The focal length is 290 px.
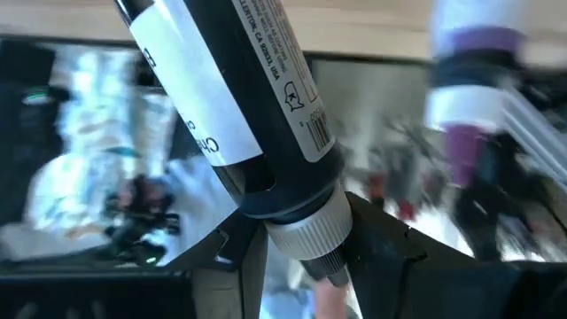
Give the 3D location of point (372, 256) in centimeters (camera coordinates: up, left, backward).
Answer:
(-2.5, -2.3, -7.4)

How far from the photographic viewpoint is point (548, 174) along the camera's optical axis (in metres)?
0.247

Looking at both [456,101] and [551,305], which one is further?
[456,101]

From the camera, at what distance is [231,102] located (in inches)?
2.46

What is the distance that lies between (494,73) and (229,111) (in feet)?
0.356

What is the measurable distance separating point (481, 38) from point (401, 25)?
0.117 meters

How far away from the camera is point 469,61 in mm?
114

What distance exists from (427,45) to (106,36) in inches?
13.49

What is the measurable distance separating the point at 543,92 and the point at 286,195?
32.9 centimetres

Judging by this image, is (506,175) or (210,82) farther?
(506,175)

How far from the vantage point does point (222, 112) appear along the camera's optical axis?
6.3cm

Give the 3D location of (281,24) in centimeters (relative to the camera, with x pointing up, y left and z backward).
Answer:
(3.0, 0.0, -6.5)

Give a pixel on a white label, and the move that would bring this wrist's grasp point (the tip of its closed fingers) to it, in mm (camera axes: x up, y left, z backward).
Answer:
[209, 96], offset (32, 26, 47)

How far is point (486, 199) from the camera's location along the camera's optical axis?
45.3cm

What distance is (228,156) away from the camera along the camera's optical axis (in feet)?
0.222

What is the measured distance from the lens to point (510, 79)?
0.370 feet

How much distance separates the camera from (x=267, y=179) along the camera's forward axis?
7.0 cm

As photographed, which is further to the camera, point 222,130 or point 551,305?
point 222,130
